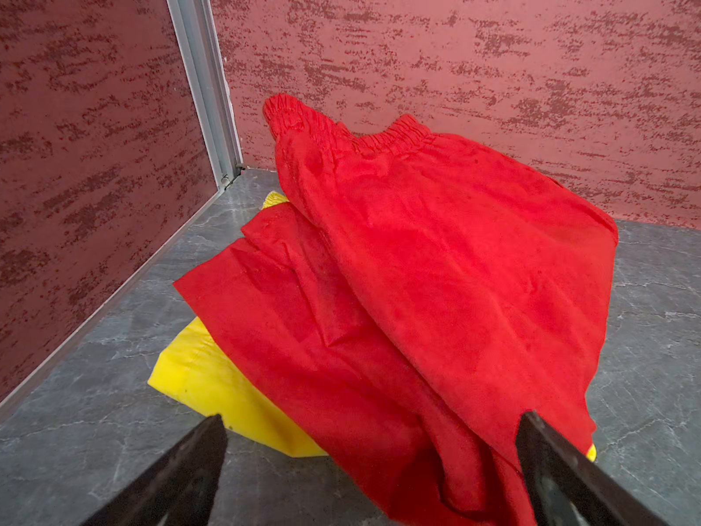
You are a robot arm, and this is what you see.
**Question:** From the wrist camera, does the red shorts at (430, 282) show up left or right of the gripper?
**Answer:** Going by the photo, right.

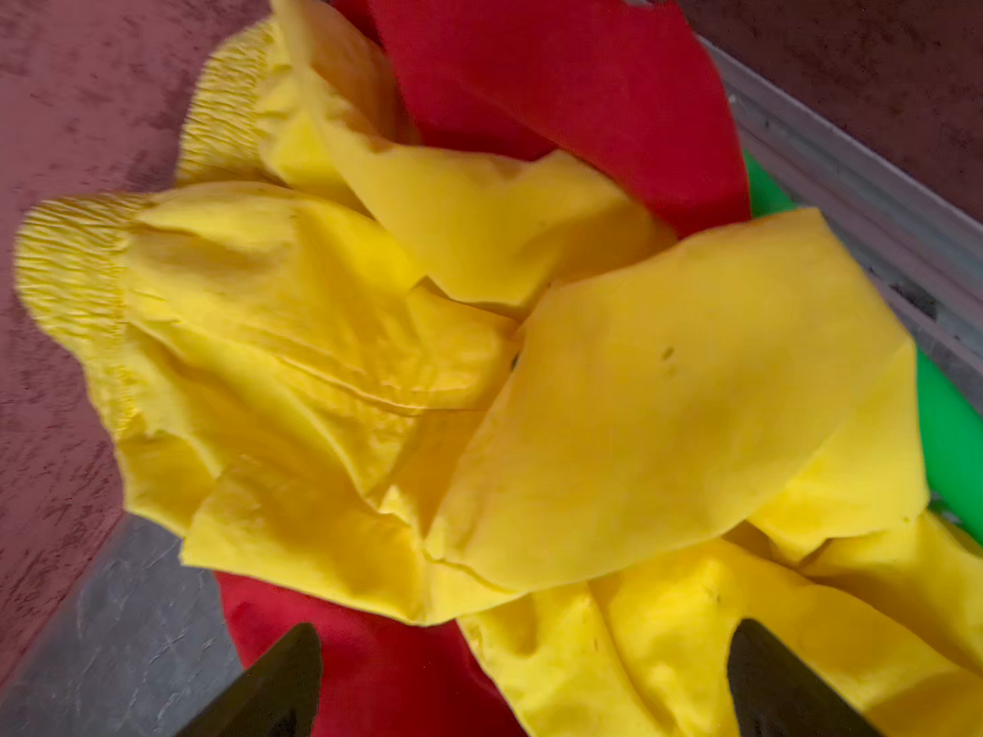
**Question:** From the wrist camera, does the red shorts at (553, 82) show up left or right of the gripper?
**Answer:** Going by the photo, right.

